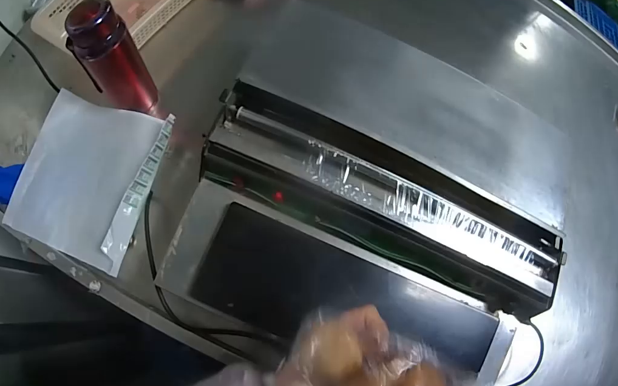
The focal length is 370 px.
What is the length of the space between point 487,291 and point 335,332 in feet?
0.966

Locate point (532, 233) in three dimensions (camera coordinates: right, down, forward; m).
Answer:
(0.299, 0.049, 0.433)

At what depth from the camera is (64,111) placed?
511mm

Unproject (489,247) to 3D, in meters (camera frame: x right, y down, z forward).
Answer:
(0.224, 0.065, 0.421)

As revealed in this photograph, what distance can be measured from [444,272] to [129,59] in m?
0.517

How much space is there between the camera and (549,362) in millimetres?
534

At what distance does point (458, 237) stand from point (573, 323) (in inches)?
16.21

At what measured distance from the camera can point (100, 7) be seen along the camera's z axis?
1.219 ft

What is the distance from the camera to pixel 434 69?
1.649 feet

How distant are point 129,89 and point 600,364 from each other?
3.363 ft

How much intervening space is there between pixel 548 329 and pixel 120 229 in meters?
0.744

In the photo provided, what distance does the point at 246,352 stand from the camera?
0.516 metres

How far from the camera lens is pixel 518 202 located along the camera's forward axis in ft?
1.436

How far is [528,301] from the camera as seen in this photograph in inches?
16.40

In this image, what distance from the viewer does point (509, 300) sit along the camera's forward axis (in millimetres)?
437

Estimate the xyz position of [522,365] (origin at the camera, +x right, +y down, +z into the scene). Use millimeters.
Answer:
(359, 280, 499)

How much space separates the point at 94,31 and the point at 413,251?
48.9 cm

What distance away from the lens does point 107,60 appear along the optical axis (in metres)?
0.439
